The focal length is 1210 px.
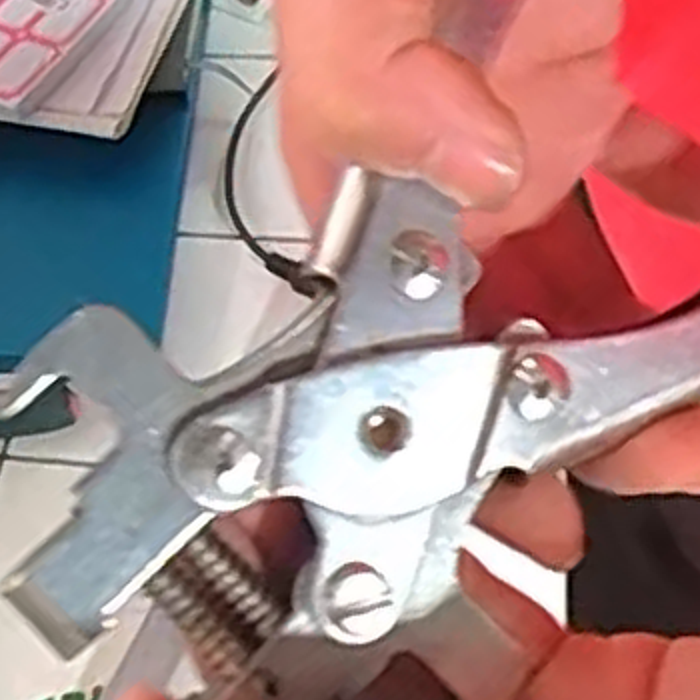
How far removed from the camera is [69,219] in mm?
519

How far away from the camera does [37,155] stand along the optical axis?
1.714 ft

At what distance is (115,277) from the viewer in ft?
1.684

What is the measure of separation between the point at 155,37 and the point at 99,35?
1.00 inches

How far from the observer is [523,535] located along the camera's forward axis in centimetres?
18.7

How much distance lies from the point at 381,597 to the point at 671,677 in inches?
1.98

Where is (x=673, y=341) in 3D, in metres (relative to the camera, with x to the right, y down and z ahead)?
(0.048, -0.002, 0.186)

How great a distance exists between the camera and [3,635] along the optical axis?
44.8cm

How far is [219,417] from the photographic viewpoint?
166mm

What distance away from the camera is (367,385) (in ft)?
0.562

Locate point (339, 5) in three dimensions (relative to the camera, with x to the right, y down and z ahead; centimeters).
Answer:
(-0.1, -4.6, 15.9)

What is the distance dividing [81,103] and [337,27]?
0.382m

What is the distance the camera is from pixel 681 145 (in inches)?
8.74

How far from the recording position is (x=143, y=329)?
50.8 cm

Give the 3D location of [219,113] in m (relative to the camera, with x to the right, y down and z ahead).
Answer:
(-0.063, -0.115, 0.575)
